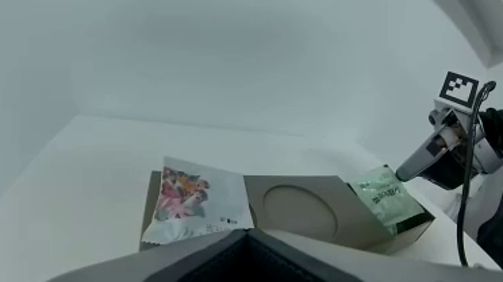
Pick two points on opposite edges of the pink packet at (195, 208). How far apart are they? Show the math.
Actual size ≈ 8.2 cm
Opposite edges: (156, 199), (251, 223)
Size in the image = √((251 - 156)² + (223 - 199)²) = 98 px
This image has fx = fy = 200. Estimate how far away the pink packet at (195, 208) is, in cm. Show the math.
Depth = focal length × actual size / size in the image = 200 × 8.2 / 98 = 16.7 cm
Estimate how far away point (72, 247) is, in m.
0.155
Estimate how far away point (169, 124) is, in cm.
43.4
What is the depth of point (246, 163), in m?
0.376
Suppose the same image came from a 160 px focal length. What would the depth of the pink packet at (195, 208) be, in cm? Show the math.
Depth = focal length × actual size / size in the image = 160 × 8.2 / 98 = 13.4 cm
